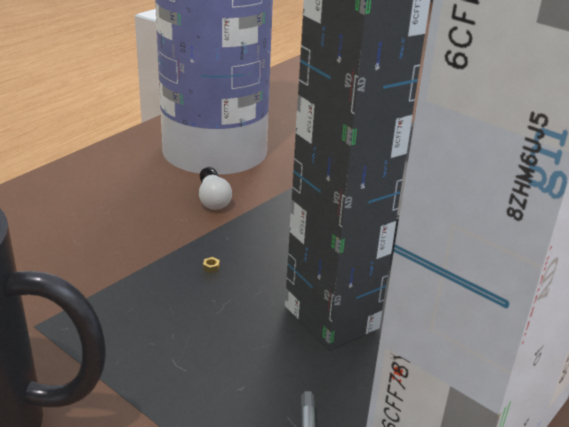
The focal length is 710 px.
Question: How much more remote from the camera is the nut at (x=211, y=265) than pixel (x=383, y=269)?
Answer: 0.064 m

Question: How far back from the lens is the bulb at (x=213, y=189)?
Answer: 0.507 m

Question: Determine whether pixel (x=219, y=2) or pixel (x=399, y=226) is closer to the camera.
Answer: Pixel (x=399, y=226)

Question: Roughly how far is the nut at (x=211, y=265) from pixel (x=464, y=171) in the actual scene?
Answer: 0.252 m

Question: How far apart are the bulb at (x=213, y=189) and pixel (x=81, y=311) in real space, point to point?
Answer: 0.221 m

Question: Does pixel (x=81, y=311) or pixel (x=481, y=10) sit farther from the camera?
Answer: Pixel (x=81, y=311)

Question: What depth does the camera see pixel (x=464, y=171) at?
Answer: 0.231 m

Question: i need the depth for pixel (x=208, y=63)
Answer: 0.518 m

